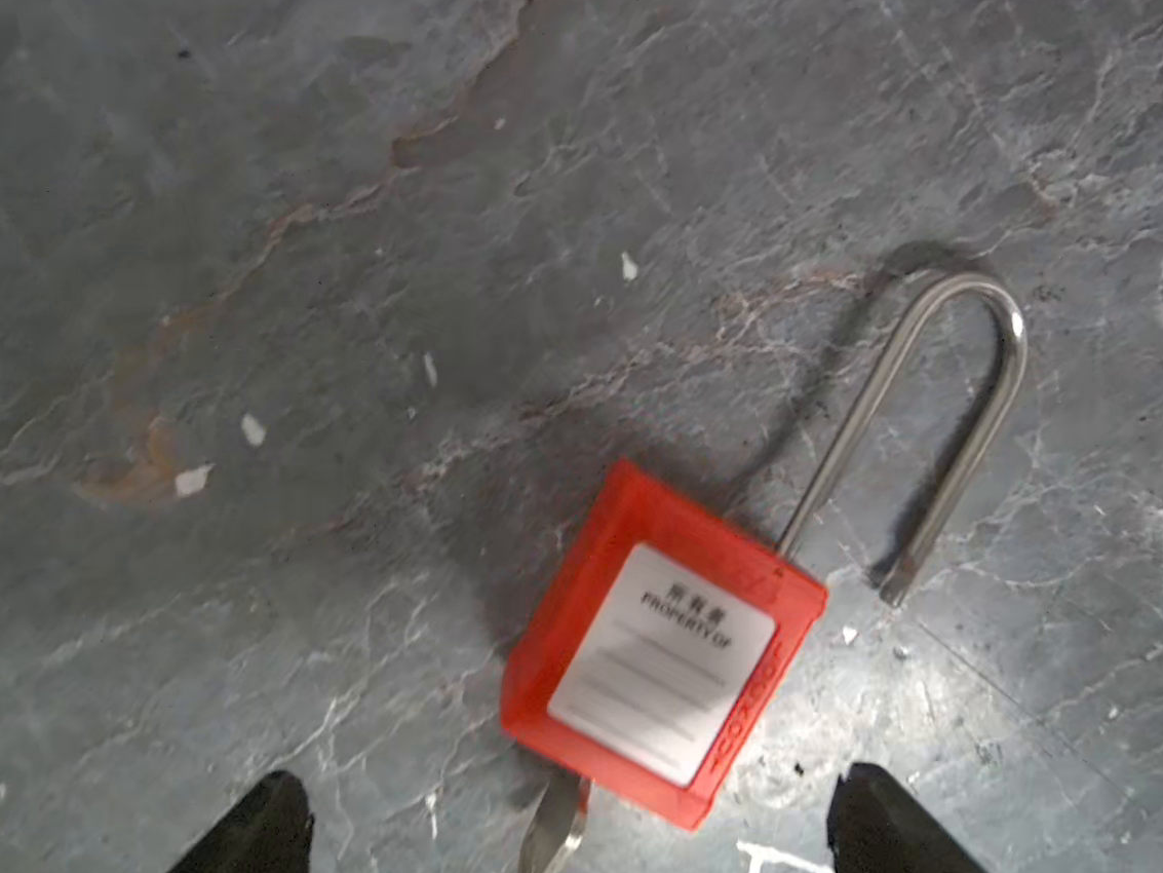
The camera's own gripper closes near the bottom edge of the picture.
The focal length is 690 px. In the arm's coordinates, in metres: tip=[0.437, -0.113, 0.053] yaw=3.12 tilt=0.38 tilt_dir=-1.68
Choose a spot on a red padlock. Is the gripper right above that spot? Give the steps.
Red padlock: pixel (653, 655)
Where the gripper would land: (562, 746)
Offset right in the picture ≈ 0.015 m
Offset up in the picture ≈ 0.014 m
Picture right, in the arm's axes = (cos(yaw), sin(yaw)) = (cos(3.12), sin(3.12)) = (-1.000, 0.022)
Picture up, in the arm's axes = (-sin(yaw), cos(yaw)) = (-0.022, -1.000)
Move = offset right × picture right + offset up × picture up = 0.015 × (-1.000, 0.022) + 0.014 × (-0.022, -1.000) = (-0.015, -0.014) m
Target = tip + move = (0.437, -0.113) + (-0.015, -0.014) = (0.422, -0.127) m
Distance to move = √((-0.015)² + (-0.014)²) = 0.021 m
Lined up (within 0.02 m)? 0.021 ≥ 0.02, so no
